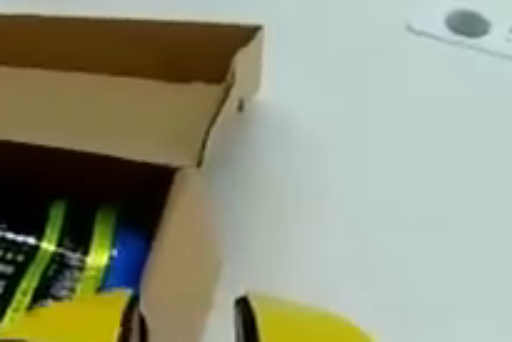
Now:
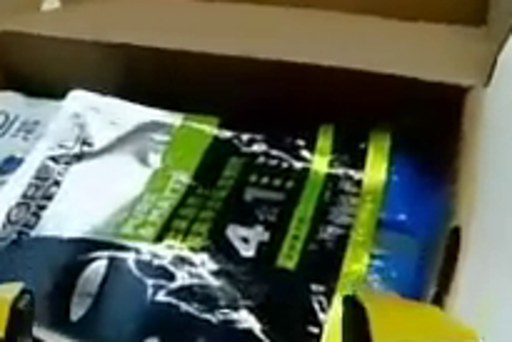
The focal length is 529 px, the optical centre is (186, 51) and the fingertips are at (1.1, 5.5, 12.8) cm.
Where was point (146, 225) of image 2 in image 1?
out of view
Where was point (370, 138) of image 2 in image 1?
[98, 214]
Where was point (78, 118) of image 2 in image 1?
out of view
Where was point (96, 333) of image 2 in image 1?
out of view
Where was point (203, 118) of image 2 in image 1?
out of view
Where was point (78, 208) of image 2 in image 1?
out of view
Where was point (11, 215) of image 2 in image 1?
out of view
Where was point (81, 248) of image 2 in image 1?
out of view
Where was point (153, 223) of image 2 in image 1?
out of view
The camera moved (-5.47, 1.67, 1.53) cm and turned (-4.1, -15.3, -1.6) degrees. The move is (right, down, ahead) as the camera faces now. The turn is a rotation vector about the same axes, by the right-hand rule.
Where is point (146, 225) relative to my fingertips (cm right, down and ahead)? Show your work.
Same point in image 1: out of view, so can't triangulate
Depth ≈ 19.2 cm
Right of the camera ≈ -1.5 cm
Down from the camera ≈ 6.6 cm
Offset = (right, down, depth) - fingertips = (-1.5, 6.6, 19.2) - (1.1, 5.5, 12.8) = (-2.6, 1.1, 6.4) cm
Would the fingertips close on that exact spot? no
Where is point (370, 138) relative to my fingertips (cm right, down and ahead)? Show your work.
Same point in image 1: (98, 214)
Lens distortion: too large to triangulate
Depth ≈ 20.3 cm
Right of the camera ≈ 7.4 cm
Down from the camera ≈ 3.5 cm
Offset = (right, down, depth) - fingertips = (7.4, 3.5, 20.3) - (1.1, 5.5, 12.8) = (6.3, -2.0, 7.5) cm
Would the fingertips close on that exact spot? no
